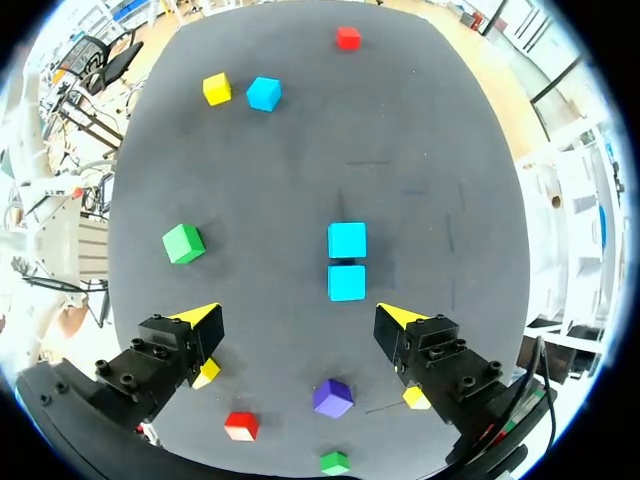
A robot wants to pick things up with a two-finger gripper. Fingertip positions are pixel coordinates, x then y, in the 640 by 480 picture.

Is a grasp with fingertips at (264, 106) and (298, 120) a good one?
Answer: No

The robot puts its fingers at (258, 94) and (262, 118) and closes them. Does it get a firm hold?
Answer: No

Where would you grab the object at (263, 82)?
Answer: [[245, 91], [288, 106]]

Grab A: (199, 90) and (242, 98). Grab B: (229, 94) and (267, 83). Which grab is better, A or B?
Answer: A

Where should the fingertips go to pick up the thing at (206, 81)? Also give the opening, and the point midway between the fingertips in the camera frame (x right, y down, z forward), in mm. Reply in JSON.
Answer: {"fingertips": [[202, 99], [237, 86]], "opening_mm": 52, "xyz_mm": [-118, -190, 222]}

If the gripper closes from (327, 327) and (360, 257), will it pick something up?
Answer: No

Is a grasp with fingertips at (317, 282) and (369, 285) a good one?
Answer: Yes

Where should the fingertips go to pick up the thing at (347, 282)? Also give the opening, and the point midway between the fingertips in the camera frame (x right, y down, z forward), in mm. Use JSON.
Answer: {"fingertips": [[317, 280], [369, 279]], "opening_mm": 51, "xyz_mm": [35, 45, 196]}

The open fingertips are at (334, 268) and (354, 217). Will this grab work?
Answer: No

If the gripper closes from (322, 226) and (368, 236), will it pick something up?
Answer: Yes

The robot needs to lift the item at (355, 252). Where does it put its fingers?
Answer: [[317, 243], [371, 241]]

